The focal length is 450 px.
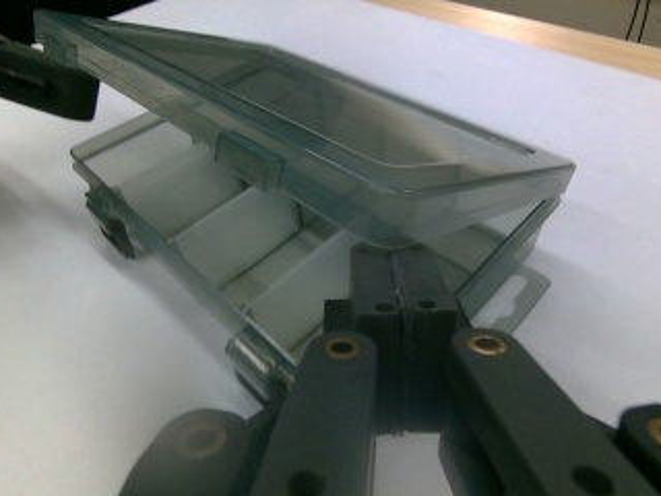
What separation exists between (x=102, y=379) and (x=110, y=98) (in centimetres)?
24.7

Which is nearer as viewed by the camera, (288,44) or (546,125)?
(546,125)

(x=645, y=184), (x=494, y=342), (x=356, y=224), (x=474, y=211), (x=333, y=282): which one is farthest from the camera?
(x=645, y=184)

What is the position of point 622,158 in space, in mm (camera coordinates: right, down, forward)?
(167, -51, 248)

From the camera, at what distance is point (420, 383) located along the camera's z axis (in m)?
0.078

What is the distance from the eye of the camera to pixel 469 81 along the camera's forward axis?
1.046ft

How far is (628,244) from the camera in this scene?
0.206 metres

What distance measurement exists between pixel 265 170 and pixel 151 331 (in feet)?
0.407

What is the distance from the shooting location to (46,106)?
0.216 metres

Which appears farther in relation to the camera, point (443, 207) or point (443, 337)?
point (443, 207)

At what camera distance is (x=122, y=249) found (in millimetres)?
220

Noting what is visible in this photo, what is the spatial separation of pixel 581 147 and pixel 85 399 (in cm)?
28.2

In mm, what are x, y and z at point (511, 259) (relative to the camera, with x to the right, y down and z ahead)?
(67, 4, 165)

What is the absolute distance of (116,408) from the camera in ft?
0.574

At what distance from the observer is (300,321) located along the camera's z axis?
0.152m

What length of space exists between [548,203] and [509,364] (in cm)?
12.9

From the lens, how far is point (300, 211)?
0.222 metres

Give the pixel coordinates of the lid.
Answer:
(323,114)
